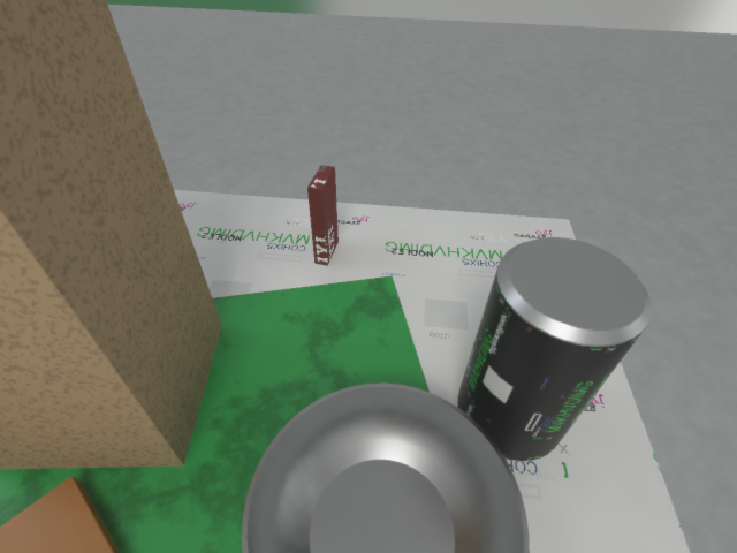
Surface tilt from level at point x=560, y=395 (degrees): 90 degrees
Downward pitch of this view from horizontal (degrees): 45 degrees
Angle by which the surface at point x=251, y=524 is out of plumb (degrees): 8 degrees
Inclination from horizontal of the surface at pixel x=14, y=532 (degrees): 0 degrees
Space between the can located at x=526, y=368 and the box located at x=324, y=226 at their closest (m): 0.150 meters
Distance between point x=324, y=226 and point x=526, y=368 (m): 0.198 meters
